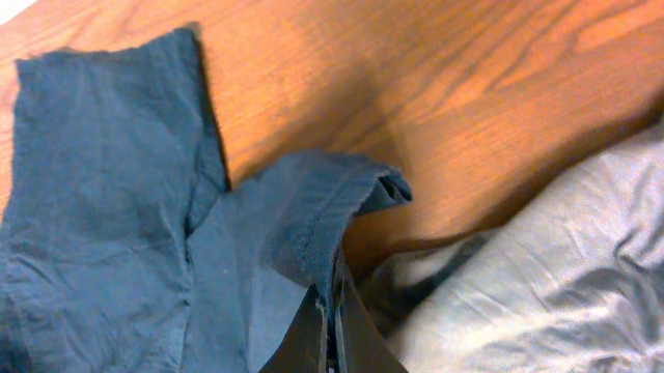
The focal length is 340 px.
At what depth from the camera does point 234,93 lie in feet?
1.183

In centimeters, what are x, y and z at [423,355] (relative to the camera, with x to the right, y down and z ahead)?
(7.7, 13.8, 27.0)

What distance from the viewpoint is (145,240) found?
38.1 centimetres

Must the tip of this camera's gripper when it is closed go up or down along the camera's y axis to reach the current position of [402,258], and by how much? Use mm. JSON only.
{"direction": "down", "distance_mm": 33}

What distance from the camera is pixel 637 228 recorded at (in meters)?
0.250

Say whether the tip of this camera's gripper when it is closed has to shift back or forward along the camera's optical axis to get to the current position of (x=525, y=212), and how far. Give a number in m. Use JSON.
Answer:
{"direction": "forward", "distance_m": 0.165}

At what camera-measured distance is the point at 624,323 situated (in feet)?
0.780

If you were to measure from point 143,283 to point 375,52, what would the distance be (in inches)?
13.73

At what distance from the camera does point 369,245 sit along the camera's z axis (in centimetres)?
32.2

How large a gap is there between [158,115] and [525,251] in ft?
1.275

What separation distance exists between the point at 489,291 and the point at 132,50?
17.62 inches

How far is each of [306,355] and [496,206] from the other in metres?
0.282

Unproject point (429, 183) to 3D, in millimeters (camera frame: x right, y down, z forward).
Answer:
(92, -1, 310)

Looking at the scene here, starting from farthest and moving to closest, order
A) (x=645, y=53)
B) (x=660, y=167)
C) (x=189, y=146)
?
(x=189, y=146), (x=645, y=53), (x=660, y=167)

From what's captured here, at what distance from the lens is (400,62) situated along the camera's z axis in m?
0.318

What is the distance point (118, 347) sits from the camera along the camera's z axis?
1.265ft

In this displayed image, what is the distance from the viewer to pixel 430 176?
0.310 metres

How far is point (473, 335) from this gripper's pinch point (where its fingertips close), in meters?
0.215

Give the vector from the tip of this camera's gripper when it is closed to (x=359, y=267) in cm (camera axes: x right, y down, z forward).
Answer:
(3.0, 4.5, 22.9)

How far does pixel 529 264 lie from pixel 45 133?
21.76 inches

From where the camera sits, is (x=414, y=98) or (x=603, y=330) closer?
(x=603, y=330)

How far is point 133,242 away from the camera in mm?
386

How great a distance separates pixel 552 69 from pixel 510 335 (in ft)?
0.732

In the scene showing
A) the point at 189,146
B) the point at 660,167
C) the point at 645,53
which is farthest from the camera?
the point at 189,146

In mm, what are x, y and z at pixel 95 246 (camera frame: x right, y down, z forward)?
(-280, 73, 400)

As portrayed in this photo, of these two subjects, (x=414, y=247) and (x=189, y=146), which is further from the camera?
(x=189, y=146)

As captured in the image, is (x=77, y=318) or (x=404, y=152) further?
(x=77, y=318)
